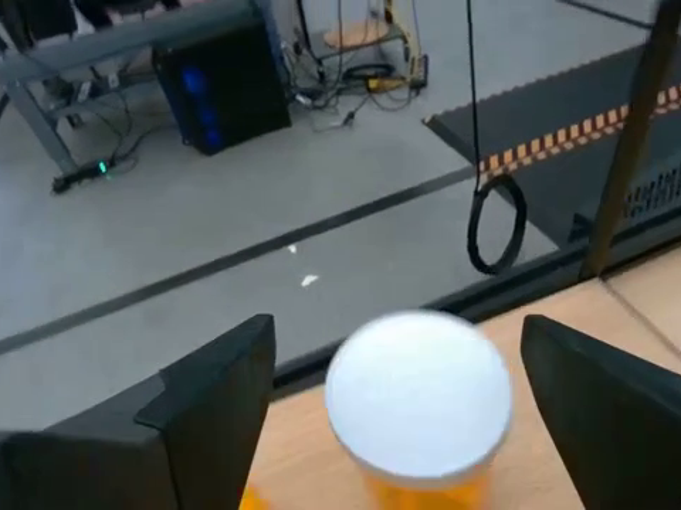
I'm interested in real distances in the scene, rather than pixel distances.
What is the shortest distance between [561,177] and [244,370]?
172.0cm

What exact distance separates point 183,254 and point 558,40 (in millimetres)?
2210

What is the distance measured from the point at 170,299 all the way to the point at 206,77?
981mm

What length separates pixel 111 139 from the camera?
2403 millimetres

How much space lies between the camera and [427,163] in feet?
5.88

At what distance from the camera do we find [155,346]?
137.1 centimetres

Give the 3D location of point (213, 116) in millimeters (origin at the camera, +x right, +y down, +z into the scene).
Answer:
(-554, -605, 2031)

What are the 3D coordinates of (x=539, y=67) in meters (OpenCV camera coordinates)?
(0.977, -0.921, 2.220)

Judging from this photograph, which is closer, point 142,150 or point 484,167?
point 484,167

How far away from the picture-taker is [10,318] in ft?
5.18

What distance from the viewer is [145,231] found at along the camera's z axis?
1800mm

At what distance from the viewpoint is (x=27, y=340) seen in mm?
1484

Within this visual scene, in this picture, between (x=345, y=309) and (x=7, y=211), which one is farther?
(x=7, y=211)

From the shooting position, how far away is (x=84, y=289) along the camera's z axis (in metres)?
1.61

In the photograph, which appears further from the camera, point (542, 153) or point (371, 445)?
point (542, 153)

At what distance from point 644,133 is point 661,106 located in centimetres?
209.9

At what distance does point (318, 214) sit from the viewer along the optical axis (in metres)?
1.68
